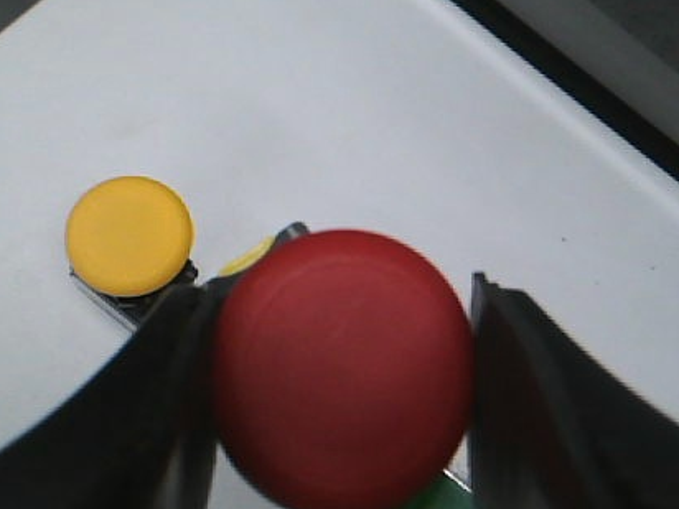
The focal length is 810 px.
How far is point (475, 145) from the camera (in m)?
0.372
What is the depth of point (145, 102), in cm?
34.7
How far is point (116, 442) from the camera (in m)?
0.076
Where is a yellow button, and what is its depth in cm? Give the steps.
Pixel: (131, 229)
Opposite edges: (66, 236), (193, 236)
Size in pixels = 193 - 66 = 127 px
Actual size ≈ 3.8 cm
Distance from the camera = focal length × actual size / size in pixels = 810 × 3.8 / 127 = 24.2 cm
